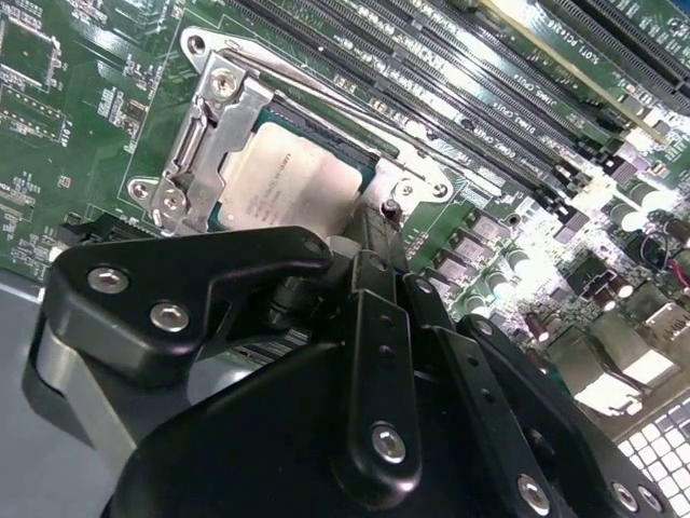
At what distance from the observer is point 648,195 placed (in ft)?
0.496

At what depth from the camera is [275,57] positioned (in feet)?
0.438

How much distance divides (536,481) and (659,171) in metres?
0.138

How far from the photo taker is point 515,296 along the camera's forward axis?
0.602 ft

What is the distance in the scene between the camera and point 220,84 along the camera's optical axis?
0.134 metres

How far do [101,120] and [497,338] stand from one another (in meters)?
0.145

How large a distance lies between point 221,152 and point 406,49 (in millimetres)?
69

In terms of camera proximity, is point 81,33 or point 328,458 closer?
point 328,458

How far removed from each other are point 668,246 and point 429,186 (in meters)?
0.099

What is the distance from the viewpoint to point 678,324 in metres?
0.171

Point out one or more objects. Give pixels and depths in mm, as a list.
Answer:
- cpu (292,178): 147 mm

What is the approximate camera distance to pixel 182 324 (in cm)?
7.0

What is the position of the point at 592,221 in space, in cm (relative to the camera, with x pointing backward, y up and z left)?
(-16.5, 1.4, -9.7)

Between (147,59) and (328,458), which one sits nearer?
(328,458)

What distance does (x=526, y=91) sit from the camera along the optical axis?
0.455ft

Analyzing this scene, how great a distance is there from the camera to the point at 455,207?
0.162m

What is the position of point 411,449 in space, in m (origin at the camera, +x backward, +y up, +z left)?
(-0.064, -0.029, -0.010)

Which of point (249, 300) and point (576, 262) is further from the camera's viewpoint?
point (576, 262)
